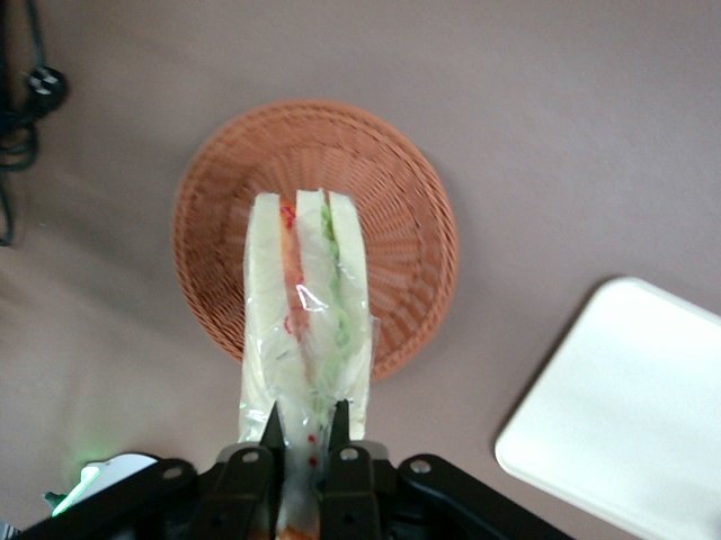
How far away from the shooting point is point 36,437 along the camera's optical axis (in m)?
0.63

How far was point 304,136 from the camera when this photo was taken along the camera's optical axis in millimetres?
440

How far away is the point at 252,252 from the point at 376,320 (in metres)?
0.31

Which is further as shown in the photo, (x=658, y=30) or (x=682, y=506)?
(x=682, y=506)

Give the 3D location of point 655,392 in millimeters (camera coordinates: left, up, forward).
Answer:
(-317, -127, 472)

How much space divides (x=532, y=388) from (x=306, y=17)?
46.2 cm

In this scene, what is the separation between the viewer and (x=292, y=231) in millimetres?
180

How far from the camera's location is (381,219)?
0.46m

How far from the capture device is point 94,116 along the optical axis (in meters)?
0.49

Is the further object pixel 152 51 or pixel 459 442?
pixel 459 442

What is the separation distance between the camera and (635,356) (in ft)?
1.52

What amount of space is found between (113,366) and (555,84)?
2.040 feet

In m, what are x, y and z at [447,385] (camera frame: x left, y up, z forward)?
(-0.099, -0.129, 0.513)

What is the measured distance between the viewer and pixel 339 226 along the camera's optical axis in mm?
183

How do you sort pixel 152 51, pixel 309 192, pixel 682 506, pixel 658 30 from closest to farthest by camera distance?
1. pixel 309 192
2. pixel 658 30
3. pixel 152 51
4. pixel 682 506

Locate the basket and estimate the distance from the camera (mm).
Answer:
(417, 215), 447 mm

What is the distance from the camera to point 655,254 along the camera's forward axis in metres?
0.44

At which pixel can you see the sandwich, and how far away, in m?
[306, 321], 0.159 m

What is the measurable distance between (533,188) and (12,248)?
0.63 m
